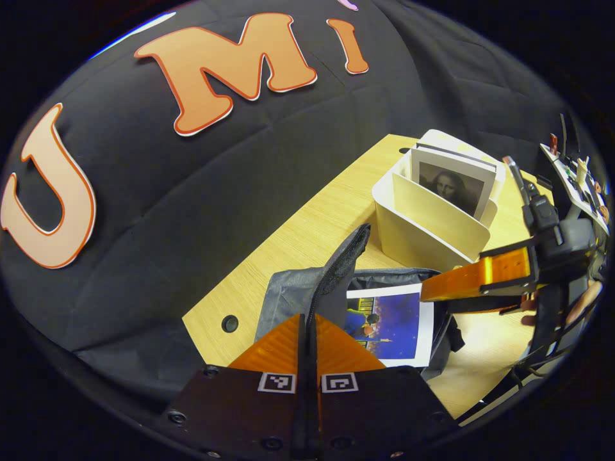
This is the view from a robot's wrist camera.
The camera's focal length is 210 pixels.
[INFO] point 378,262 rearward offset from point 230,174: 2.5 inches
[INFO] distance camera to point 330,242: 21.4 inches
[INFO] point-to-point distance point 218,332–point 148,182: 17.4 inches
[INFO] point 218,332 z distance from camera: 17.5 inches
[INFO] measured depth of point 148,182: 10.7 inches
